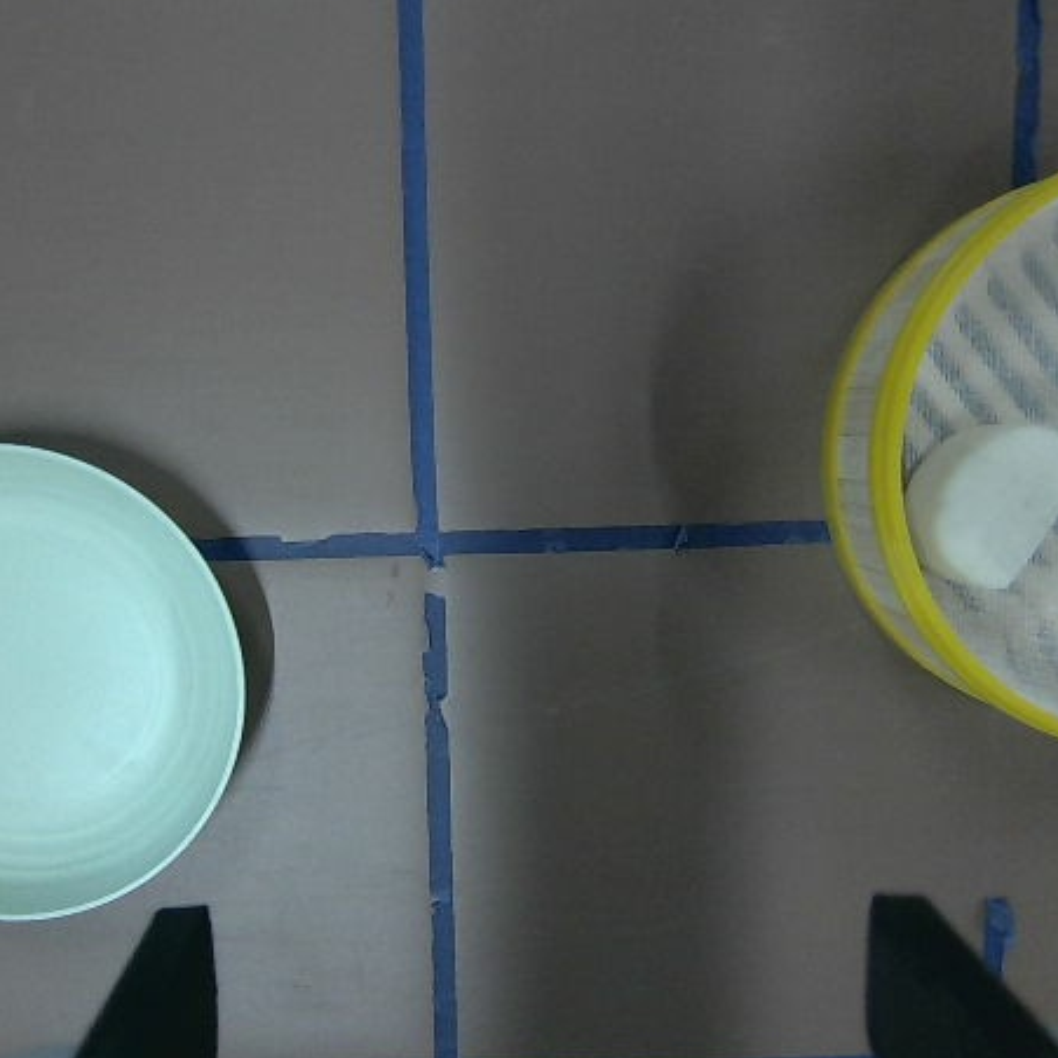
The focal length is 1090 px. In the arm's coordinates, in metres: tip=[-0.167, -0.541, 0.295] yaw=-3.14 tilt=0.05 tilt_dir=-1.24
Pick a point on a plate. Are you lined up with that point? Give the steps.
Plate: pixel (45, 622)
Spot straight below the gripper: (496, 629)
Gap right in the image ~ -0.193 m
Gap up in the image ~ 0.007 m
Image right, in the arm's axes = (cos(yaw), sin(yaw)) = (cos(-3.14), sin(-3.14)) = (-1.000, -0.002)
Image up, in the arm's axes = (-sin(yaw), cos(yaw)) = (0.002, -1.000)
Move = gap right * image right + gap up * image up = -0.193 * (-1.000, -0.002) + 0.007 * (0.002, -1.000) = (0.193, -0.007) m
Target = tip + move = (-0.167, -0.541) + (0.193, -0.007) = (0.026, -0.548) m
Distance to move = sqrt(0.193**2 + (-0.007)**2) = 0.193 m
Lined up (within 0.02 m)? 0.193 >= 0.02, so no
